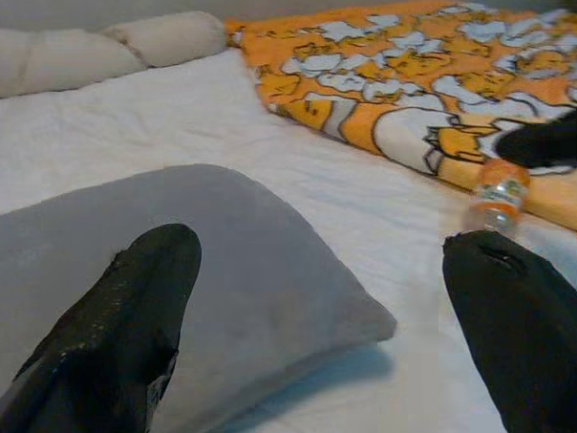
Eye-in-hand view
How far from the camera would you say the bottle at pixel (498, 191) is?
39.6 cm.
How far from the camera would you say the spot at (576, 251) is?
39.5 cm.
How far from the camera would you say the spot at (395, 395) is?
29.7 cm.
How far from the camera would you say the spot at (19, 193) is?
58.1 cm.
